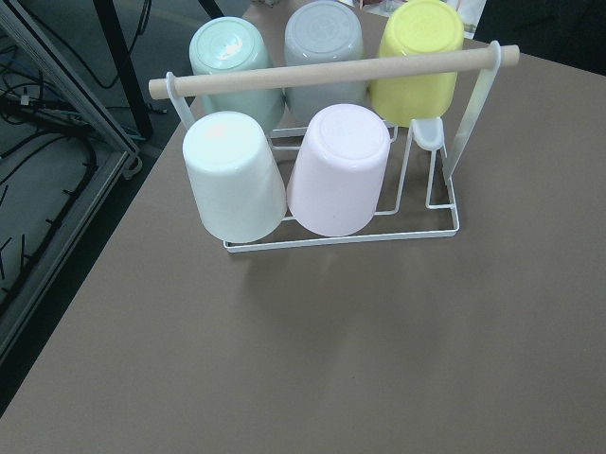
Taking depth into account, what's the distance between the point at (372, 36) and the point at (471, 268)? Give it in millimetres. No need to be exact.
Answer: approx 292 millimeters
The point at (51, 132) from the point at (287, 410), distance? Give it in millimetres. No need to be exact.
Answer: Straight line: 1327 millimeters.
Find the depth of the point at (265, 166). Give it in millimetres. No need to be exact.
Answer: The camera is 307 millimeters from the point at (265, 166).
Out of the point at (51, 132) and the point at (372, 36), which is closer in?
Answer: Should be the point at (372, 36).
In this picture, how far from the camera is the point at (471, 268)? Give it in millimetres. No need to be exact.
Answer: I'd say 415 millimeters.
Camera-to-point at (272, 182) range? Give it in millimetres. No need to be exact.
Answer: Looks like 322 millimeters.
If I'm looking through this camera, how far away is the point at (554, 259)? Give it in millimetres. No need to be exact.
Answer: About 411 millimeters from the camera.
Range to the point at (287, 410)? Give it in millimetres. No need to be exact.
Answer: The point at (287, 410) sits about 384 millimeters away.
